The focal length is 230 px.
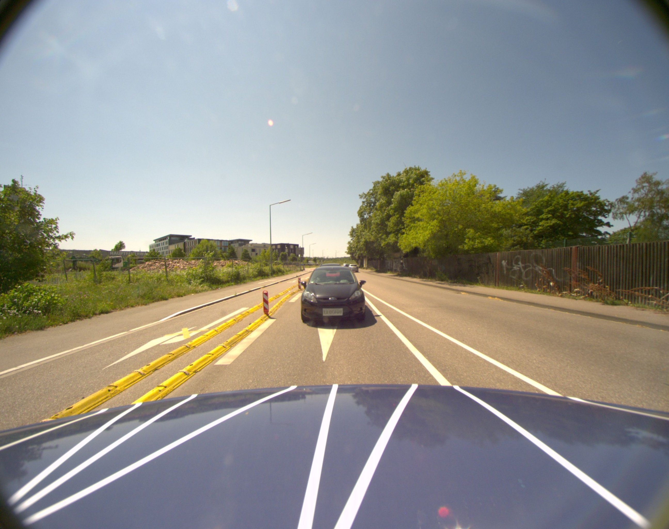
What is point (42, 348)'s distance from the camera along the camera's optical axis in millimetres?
4946

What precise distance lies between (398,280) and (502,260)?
1001cm

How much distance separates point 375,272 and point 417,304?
26.7m

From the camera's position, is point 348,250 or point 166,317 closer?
point 166,317

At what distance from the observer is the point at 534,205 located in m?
53.9

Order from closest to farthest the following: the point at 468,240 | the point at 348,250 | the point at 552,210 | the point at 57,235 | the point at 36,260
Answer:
1. the point at 36,260
2. the point at 57,235
3. the point at 468,240
4. the point at 552,210
5. the point at 348,250

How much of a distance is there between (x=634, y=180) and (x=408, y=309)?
75.0 meters

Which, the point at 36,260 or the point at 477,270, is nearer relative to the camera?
the point at 36,260

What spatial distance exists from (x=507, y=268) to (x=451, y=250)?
215 inches

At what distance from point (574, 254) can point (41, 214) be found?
2395cm

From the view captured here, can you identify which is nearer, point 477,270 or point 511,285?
point 511,285

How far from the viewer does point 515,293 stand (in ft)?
38.9

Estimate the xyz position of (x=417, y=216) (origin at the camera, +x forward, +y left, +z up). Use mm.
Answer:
(19359, -6739, 4170)

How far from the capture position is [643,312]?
23.8 feet

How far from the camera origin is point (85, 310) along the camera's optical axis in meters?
6.88

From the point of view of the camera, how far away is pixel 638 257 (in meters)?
7.61

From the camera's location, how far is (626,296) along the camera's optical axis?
306 inches

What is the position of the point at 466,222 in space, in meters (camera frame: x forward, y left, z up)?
(16.86, -9.34, 3.19)

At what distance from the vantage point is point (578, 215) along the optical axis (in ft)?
154

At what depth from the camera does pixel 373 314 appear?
24.6ft

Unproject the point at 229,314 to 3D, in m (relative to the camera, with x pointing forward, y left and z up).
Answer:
(7.94, 3.61, -1.61)

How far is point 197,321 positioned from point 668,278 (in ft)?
46.8

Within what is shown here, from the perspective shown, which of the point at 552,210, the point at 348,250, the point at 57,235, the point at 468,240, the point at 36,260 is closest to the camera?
the point at 36,260
